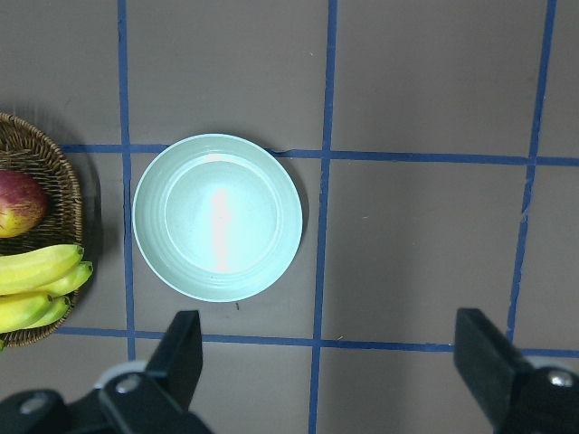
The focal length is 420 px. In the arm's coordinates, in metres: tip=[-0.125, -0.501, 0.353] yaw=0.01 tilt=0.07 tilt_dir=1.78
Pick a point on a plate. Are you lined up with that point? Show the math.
Plate: at (218, 207)
Spot straight below the gripper: (317, 207)
Error right in the picture ≈ -0.119 m
Error up in the picture ≈ 0.002 m
Picture right, in the arm's axes = (cos(yaw), sin(yaw)) = (cos(0.01), sin(0.01)) = (1.000, 0.010)
Picture up, in the arm's axes = (-sin(yaw), cos(yaw)) = (-0.010, 1.000)
Move = error right * picture right + error up * picture up = -0.119 * (1.000, 0.010) + 0.002 * (-0.010, 1.000) = (-0.119, 0.001) m
New position = tip + move = (-0.125, -0.501) + (-0.119, 0.001) = (-0.244, -0.500) m
Length of the move = sqrt((-0.119)^2 + 0.001^2) = 0.119 m
Lined up (within 0.02 m)? 0.119 >= 0.02, so no
